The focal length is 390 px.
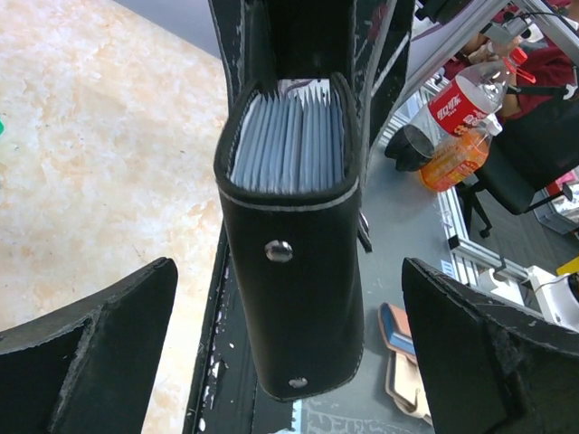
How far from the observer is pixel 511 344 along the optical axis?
76 mm

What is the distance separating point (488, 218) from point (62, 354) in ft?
10.844

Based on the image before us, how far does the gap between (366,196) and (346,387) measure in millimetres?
395

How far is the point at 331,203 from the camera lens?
0.273 feet

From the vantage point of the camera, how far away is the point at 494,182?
234.4 cm

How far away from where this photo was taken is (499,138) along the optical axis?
2.661 m

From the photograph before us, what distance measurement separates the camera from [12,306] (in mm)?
382

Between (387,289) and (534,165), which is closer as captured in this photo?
(387,289)

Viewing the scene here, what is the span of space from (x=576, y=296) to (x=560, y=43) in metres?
0.588

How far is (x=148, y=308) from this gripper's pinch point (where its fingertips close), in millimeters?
53

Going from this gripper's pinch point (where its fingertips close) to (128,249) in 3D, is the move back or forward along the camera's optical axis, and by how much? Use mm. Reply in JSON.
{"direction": "forward", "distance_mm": 330}

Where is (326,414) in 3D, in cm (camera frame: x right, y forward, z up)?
(4.7, 50.0, -25.4)

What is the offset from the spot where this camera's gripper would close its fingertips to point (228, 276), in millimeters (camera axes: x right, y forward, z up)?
(-83, 384, -61)

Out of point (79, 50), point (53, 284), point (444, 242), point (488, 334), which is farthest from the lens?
point (444, 242)

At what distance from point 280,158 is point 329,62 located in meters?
0.062

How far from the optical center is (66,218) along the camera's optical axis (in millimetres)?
456

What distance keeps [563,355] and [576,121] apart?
9.842ft

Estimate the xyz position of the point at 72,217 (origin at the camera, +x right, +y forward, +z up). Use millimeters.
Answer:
(-258, 461, -1)

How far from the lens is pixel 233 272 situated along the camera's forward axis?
1.769 feet

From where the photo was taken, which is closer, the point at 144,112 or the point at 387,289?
the point at 144,112

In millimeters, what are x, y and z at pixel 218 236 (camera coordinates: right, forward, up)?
(-102, 562, -28)

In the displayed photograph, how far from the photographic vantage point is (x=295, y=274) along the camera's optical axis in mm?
96

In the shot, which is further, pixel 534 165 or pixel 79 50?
pixel 534 165

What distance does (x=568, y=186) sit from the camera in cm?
308.3

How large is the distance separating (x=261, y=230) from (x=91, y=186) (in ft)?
1.566

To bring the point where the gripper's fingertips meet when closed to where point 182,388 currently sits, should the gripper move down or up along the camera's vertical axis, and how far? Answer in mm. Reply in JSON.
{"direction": "down", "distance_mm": 170}

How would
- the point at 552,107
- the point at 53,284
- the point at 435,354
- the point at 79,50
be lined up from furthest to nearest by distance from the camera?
the point at 552,107, the point at 79,50, the point at 53,284, the point at 435,354
